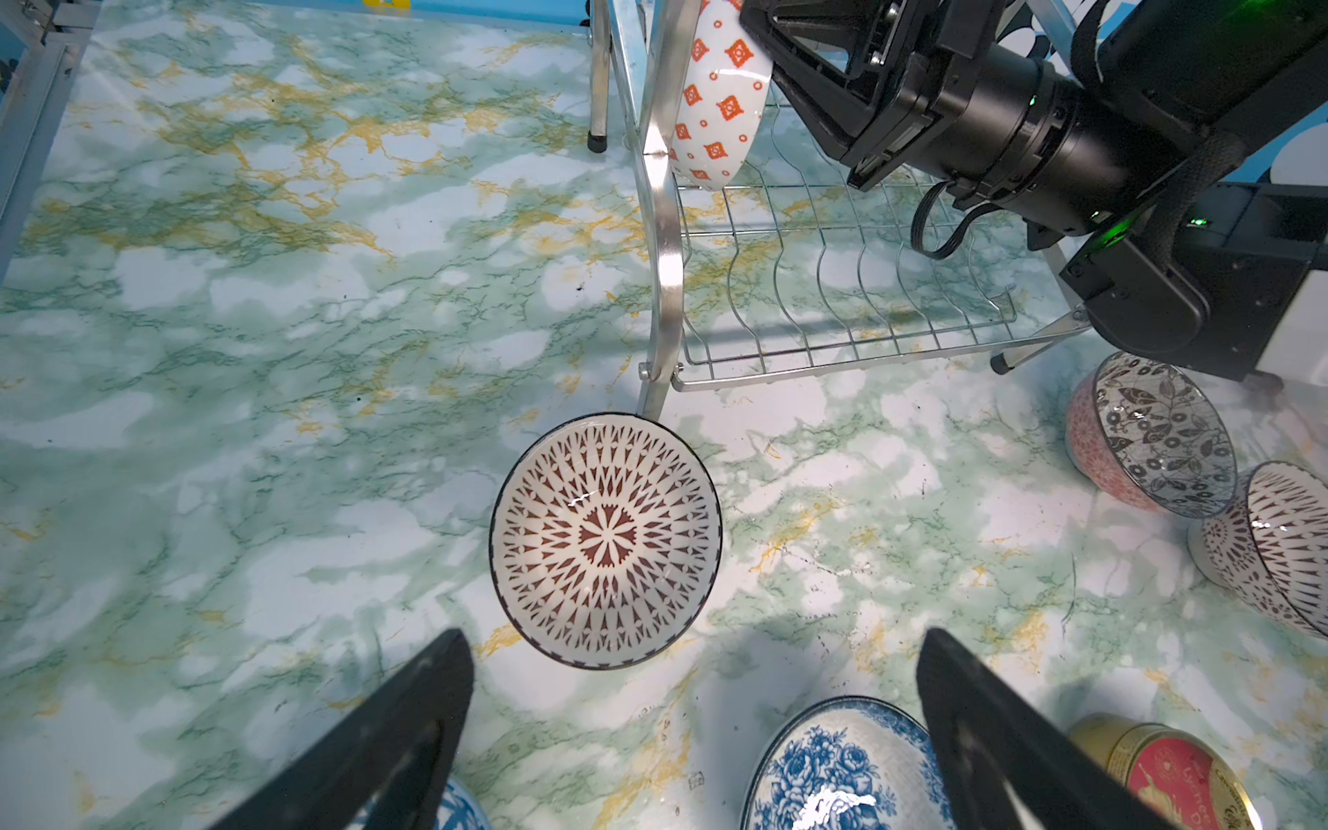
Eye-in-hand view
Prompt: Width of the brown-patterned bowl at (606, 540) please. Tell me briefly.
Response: Around 0.116 meters, I'd say.

